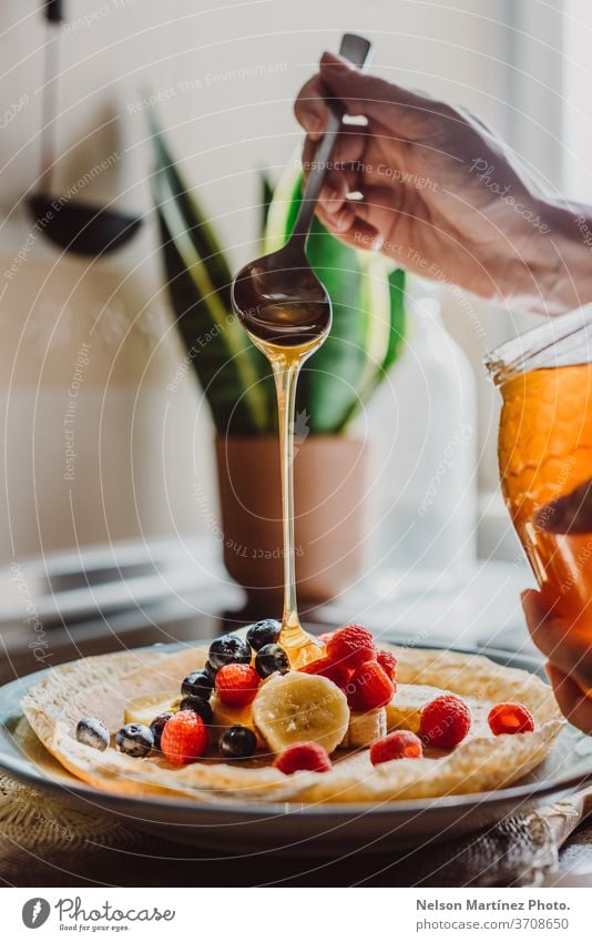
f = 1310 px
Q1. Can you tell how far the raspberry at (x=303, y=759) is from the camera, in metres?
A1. 0.455 metres

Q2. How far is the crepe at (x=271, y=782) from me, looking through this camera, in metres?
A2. 0.441 metres

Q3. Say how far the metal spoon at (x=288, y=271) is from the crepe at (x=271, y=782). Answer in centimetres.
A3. 22.4 centimetres

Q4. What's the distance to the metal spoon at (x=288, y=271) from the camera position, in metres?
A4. 0.560 metres

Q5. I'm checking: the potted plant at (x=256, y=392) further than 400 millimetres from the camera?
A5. yes

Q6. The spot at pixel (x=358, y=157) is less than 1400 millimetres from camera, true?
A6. yes

